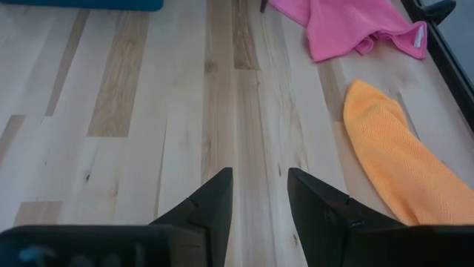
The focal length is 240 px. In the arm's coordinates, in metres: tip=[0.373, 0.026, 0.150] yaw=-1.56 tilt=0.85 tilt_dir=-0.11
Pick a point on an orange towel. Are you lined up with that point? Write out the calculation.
Orange towel: pixel (428, 197)
Where the gripper would land if lowered vertically: (226, 224)
Error right in the image ≈ 0.213 m
Error up in the image ≈ 0.026 m
Image right, in the arm's axes = (cos(yaw), sin(yaw)) = (cos(-1.56), sin(-1.56)) = (0.011, -1.000)
Image up, in the arm's axes = (-sin(yaw), cos(yaw)) = (1.000, 0.011)
Move = error right × image right + error up × image up = 0.213 × (0.011, -1.000) + 0.026 × (1.000, 0.011) = (0.028, -0.213) m
Target = tip + move = (0.373, 0.026) + (0.028, -0.213) = (0.401, -0.187) m
Distance to move = √(0.028² + (-0.213)²) = 0.215 m
Lined up (within 0.02 m)? 0.215 ≥ 0.02, so no
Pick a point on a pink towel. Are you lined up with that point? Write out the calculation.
Pink towel: pixel (344, 23)
Where the gripper would land if lowered vertically: (226, 224)
Error right in the image ≈ 0.196 m
Error up in the image ≈ 0.330 m
Image right, in the arm's axes = (cos(yaw), sin(yaw)) = (cos(-1.56), sin(-1.56)) = (0.011, -1.000)
Image up, in the arm's axes = (-sin(yaw), cos(yaw)) = (1.000, 0.011)
Move = error right × image right + error up × image up = 0.196 × (0.011, -1.000) + 0.330 × (1.000, 0.011) = (0.332, -0.192) m
Target = tip + move = (0.373, 0.026) + (0.332, -0.192) = (0.705, -0.166) m
Distance to move = √(0.332² + (-0.192)²) = 0.384 m
Lined up (within 0.02 m)? 0.384 ≥ 0.02, so no
